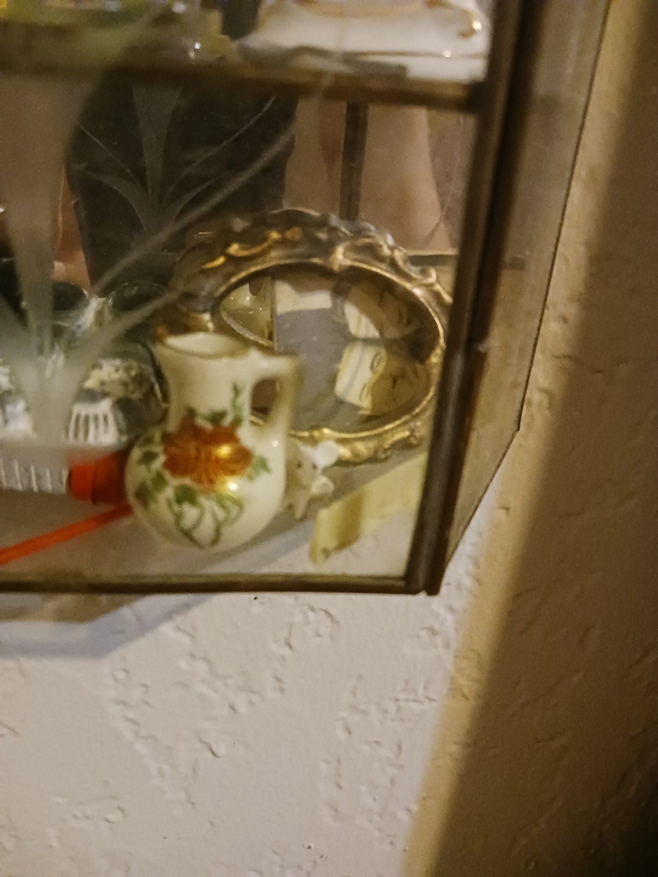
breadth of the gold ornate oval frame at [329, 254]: 8 cm
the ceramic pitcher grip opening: 4 cm
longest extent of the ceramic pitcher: 6 cm
